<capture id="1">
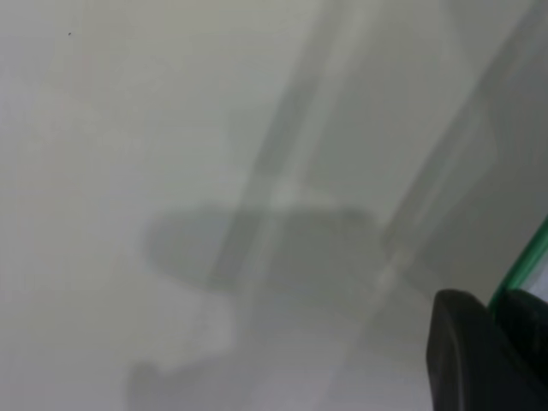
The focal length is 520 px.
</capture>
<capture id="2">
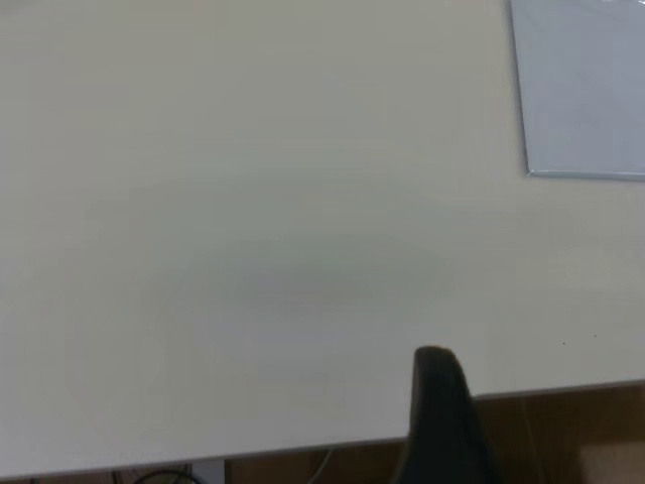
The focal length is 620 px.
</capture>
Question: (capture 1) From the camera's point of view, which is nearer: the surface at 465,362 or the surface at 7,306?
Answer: surface at 465,362

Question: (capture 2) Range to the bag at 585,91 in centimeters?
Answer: 58.2

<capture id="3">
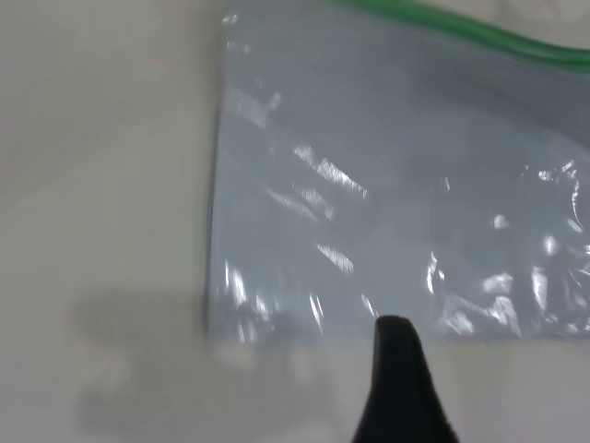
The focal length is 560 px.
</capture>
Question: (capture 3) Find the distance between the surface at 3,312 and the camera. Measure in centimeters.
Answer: 35.0

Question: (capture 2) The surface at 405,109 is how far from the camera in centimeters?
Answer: 57.3

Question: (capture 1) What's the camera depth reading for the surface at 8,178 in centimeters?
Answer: 18.5

